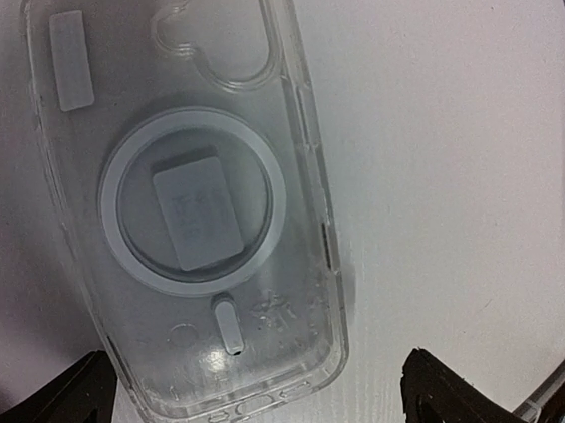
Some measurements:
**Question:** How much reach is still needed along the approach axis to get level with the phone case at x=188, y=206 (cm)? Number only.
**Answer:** 2.5

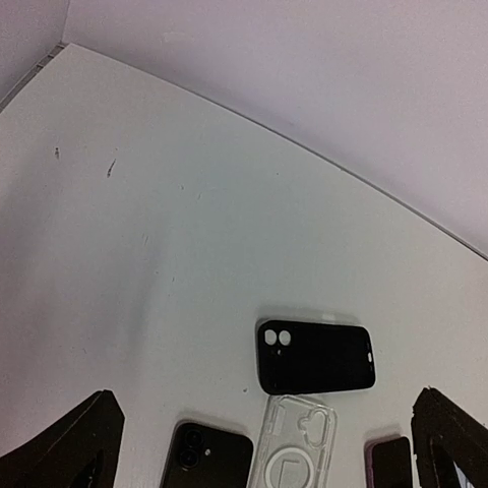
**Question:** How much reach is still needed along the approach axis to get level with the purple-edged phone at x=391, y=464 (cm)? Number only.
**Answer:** 12.3

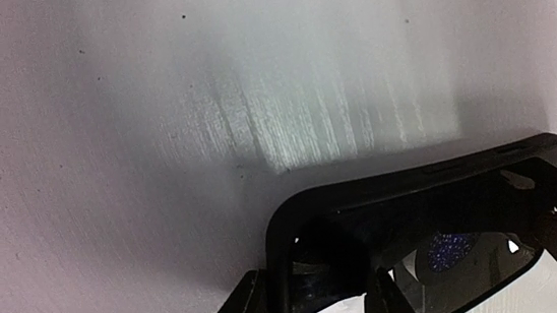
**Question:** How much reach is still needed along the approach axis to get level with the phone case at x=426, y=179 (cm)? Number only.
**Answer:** 2.4

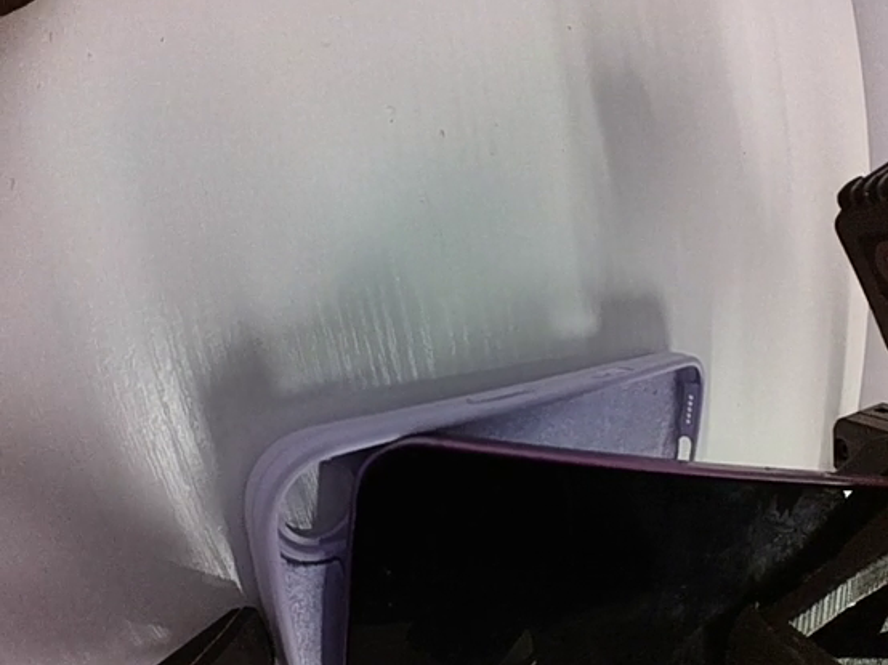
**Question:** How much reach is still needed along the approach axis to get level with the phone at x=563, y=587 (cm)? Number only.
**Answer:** 1.1

